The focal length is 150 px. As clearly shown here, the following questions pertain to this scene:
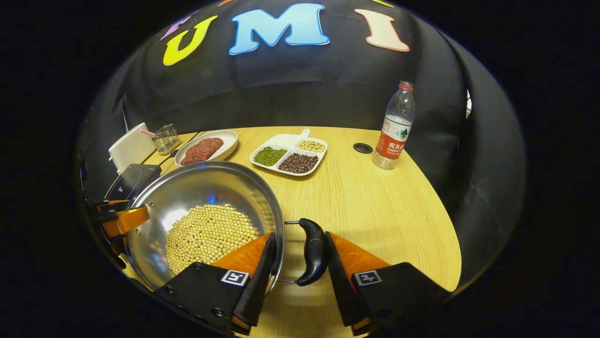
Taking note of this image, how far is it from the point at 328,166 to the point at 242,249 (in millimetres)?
263

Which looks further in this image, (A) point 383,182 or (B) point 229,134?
(B) point 229,134

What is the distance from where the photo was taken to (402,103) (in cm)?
21.8

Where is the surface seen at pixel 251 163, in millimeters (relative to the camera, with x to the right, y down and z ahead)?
(-117, -24, 347)

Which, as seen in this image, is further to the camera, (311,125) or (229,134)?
(311,125)

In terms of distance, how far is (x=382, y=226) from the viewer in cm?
19.7

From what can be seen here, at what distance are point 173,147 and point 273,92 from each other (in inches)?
17.43

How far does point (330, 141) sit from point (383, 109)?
10.30 inches

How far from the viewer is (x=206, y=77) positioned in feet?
1.28

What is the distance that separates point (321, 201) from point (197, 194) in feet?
0.73

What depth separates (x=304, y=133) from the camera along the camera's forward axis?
42.1cm

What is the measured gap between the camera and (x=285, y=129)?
0.50m

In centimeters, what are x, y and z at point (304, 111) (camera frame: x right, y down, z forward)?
(1.4, -24.3, 48.6)

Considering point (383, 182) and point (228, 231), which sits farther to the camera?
point (383, 182)

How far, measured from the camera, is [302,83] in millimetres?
417

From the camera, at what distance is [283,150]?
0.36 meters

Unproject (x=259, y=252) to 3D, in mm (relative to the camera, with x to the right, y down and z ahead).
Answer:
(-34, 74, 104)

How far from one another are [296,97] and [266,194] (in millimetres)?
426

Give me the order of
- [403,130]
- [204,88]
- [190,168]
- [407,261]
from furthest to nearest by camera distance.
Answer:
1. [204,88]
2. [403,130]
3. [190,168]
4. [407,261]

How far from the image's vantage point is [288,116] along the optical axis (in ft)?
1.65

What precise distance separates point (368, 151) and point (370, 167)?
8.3cm

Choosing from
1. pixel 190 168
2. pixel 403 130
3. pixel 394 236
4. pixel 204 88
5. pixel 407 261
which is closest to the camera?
pixel 407 261

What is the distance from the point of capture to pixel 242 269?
0.08 m
